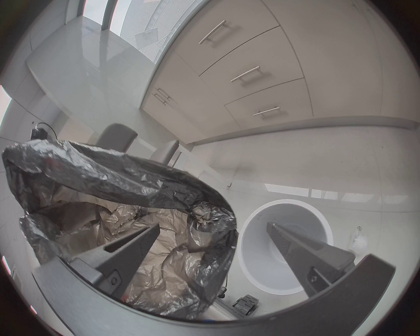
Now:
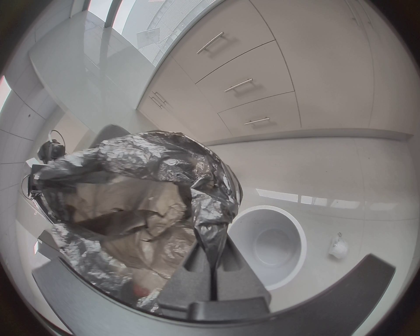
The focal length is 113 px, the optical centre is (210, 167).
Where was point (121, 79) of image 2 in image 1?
[123, 79]
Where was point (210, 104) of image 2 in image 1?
[216, 96]
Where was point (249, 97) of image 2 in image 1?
[257, 86]
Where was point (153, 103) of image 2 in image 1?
[157, 99]
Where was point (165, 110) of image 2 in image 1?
[169, 107]
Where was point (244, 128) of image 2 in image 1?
[252, 120]
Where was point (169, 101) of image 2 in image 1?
[173, 97]
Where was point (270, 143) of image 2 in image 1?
[280, 134]
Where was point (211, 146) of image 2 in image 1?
[218, 142]
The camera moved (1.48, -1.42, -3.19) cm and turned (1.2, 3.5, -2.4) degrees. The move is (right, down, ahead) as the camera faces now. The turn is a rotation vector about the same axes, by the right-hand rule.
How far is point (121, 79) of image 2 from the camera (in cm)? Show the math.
In image 1: (123, 79)
Lens distortion: too large to triangulate
Estimated depth ≈ 79.5 cm
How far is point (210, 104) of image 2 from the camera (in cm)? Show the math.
In image 1: (216, 96)
Lens distortion: too large to triangulate
Estimated depth ≈ 62.9 cm
